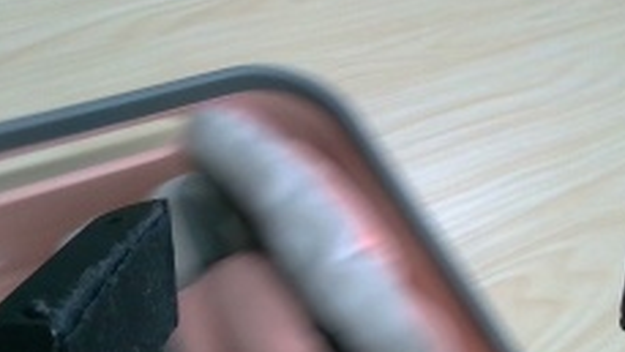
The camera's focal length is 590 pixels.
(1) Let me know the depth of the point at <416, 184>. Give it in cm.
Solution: 33.5 centimeters
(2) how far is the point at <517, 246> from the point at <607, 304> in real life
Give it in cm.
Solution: 5.8 centimeters
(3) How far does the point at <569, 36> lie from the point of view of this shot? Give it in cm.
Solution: 44.2 centimeters
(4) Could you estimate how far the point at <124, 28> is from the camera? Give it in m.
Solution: 0.358 meters
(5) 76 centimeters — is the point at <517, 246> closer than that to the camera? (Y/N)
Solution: Y
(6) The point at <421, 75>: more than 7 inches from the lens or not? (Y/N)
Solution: Y
